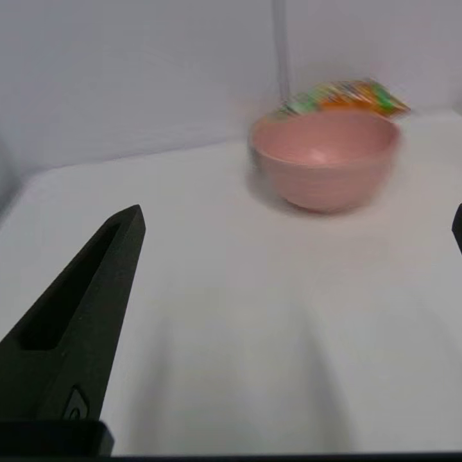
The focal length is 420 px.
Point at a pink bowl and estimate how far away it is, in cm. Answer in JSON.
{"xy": [325, 151], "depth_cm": 48.8}
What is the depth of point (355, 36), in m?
0.56
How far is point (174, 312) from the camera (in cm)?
33.6
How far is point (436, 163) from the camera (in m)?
0.50
